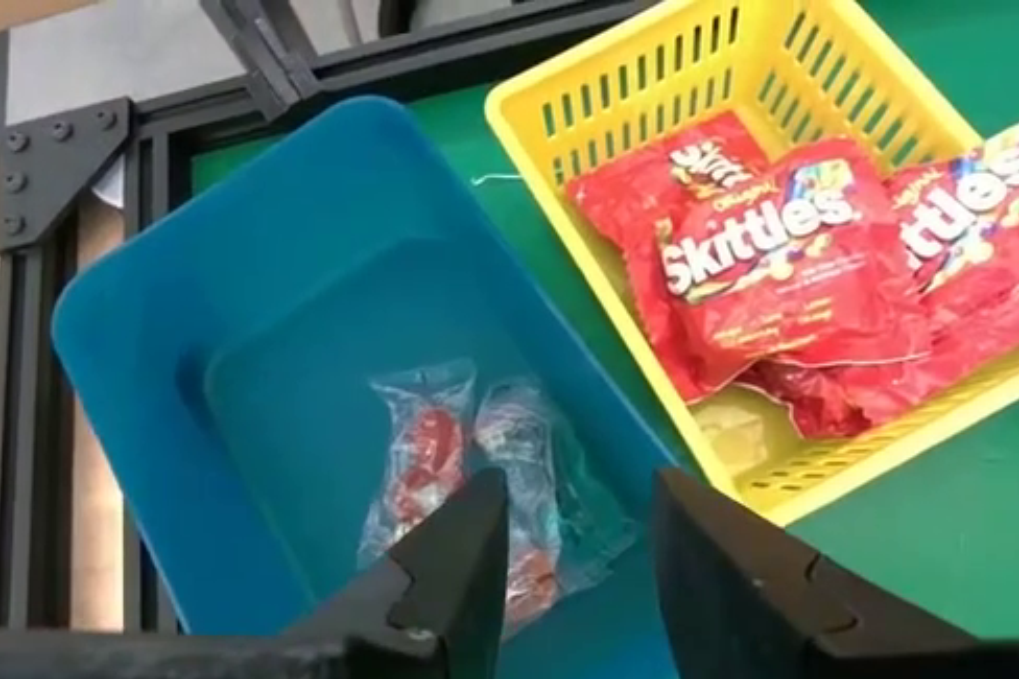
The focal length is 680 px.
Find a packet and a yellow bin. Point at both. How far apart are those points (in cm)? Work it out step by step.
Packet: pixel (788, 278), depth ≈ 19.6 cm
Yellow bin: pixel (788, 61), depth ≈ 23.3 cm
Offset in the image plane ≈ 8.3 cm
Depth offset = 23.3 − 19.6 = 3.7 cm
Total distance = √(offset in the image plane² + depth offset²) = √(8.3² + 3.7²) = 9.1 cm
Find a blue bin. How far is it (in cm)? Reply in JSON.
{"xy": [333, 274], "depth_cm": 26.6}
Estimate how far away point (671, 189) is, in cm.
24.5
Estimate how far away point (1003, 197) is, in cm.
17.6
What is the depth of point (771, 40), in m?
0.23
